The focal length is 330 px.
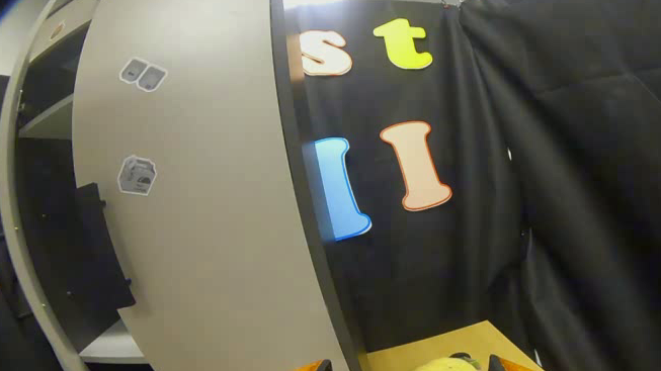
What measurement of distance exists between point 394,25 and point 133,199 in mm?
1084

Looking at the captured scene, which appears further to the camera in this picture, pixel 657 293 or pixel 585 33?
pixel 585 33

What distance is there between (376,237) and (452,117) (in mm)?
519

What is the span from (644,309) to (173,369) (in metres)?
0.94

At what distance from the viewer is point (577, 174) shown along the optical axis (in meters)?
0.65

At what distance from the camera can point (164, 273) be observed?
308 mm

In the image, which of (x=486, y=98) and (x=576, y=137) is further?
(x=486, y=98)

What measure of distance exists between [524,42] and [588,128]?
0.36 m

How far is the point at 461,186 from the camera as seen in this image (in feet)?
3.13

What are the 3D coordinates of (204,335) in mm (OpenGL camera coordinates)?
(-156, -183, -315)

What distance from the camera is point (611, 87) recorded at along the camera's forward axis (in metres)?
0.48

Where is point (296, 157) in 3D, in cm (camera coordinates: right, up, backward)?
(-3.7, 3.4, -33.7)

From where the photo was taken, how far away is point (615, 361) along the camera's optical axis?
1.562 ft

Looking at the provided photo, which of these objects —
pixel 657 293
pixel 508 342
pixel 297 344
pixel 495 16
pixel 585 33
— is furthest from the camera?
pixel 495 16

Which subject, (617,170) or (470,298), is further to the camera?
(470,298)

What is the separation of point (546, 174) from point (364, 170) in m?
0.52

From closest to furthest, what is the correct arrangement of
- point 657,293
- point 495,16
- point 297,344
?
point 297,344, point 657,293, point 495,16

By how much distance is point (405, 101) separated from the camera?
0.99 metres

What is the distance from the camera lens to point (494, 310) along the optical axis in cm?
88.6

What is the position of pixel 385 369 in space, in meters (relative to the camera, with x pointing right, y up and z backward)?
(0.114, -0.518, -0.674)

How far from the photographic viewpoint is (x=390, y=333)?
0.84 meters

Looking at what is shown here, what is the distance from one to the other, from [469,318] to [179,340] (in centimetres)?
92.0

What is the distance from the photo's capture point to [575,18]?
0.52m
